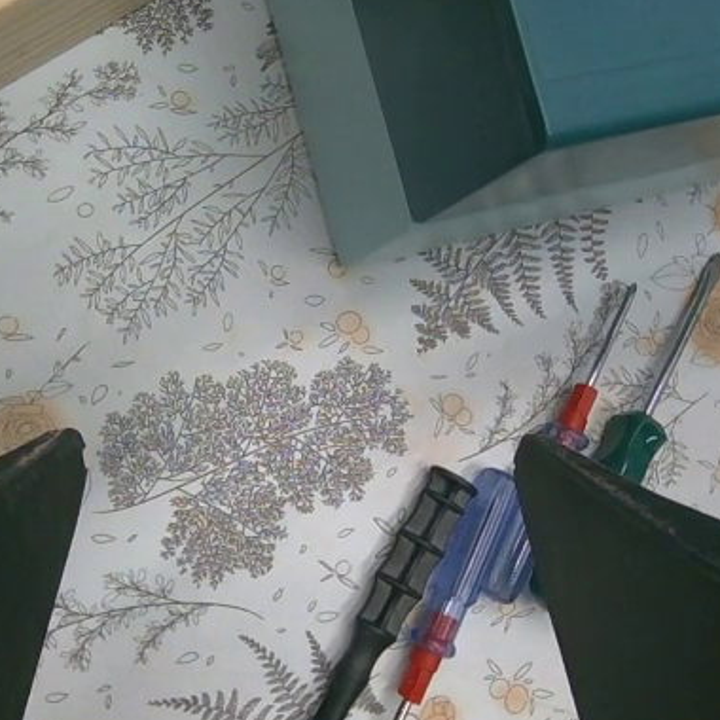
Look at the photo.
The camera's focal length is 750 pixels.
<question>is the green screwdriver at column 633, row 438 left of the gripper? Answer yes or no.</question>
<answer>No</answer>
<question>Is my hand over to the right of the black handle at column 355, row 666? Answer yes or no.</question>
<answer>No</answer>
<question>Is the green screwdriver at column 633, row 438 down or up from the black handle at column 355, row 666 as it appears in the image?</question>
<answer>Up</answer>
